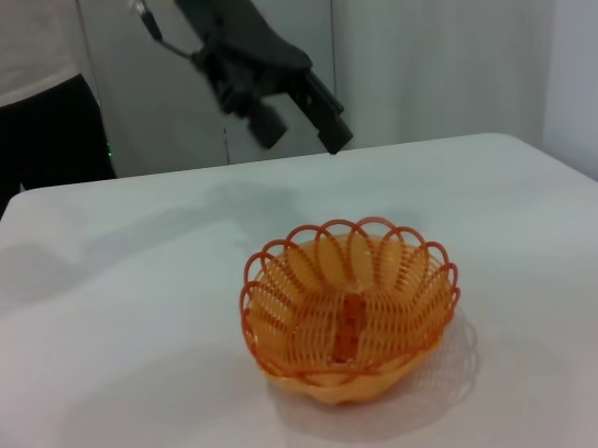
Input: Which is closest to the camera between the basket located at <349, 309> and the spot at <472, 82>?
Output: The basket located at <349, 309>
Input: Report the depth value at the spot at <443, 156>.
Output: Approx. 78.4 cm
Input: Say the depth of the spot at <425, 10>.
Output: Approx. 122.0 cm
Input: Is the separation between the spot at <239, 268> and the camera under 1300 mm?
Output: Yes
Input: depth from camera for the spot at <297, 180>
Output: Approx. 73.4 cm
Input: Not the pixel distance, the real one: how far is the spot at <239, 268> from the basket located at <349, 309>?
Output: Approx. 13.0 cm
